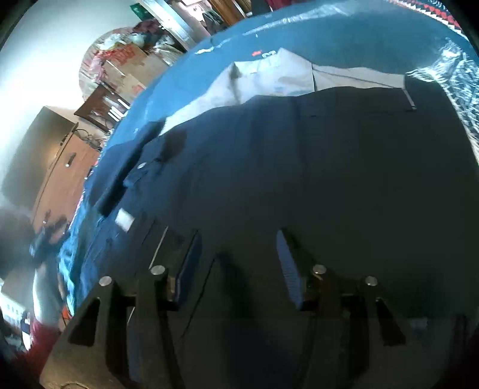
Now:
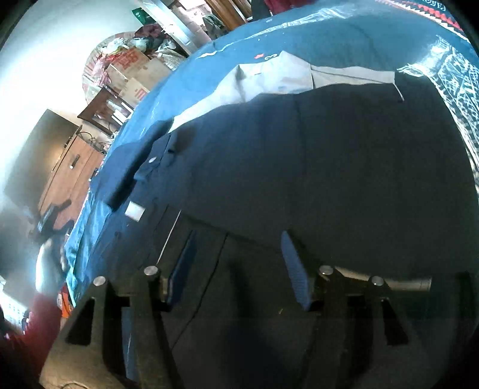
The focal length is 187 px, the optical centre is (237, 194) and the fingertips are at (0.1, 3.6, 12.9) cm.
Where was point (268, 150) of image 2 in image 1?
[264, 155]
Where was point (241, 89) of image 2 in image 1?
[235, 89]
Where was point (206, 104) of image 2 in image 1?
[199, 106]
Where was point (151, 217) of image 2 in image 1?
[140, 227]
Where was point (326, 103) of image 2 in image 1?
[328, 107]
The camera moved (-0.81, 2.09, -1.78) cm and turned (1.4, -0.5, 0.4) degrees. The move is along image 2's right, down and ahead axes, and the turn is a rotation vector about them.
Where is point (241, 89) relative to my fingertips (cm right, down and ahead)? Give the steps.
In image 1: (235, 89)
Lens distortion: too large to triangulate
Depth ≈ 26.7 cm
Right of the camera ≈ 0.6 cm
Down from the camera ≈ -16.9 cm
From the fingertips = (right, down, depth) − fingertips = (0.6, -16.9, 26.7) − (0.1, 3.6, 12.9) = (0.5, -20.5, 13.8) cm
Between the fingers? no
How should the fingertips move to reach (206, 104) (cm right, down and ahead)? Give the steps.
In image 1: (199, 106)
Lens distortion: small
With the camera's turn undone = (199, 106) rotated by (-1.4, 0.5, -0.4) degrees = (201, 112)
Parallax in y = 112 − 104 = 8 px, too small to triangulate
Depth ≈ 29.8 cm
Right of the camera ≈ -5.4 cm
Down from the camera ≈ -15.7 cm
From the fingertips = (right, down, depth) − fingertips = (-5.4, -15.7, 29.8) − (0.1, 3.6, 12.9) = (-5.5, -19.3, 16.9) cm
Between the fingers? no
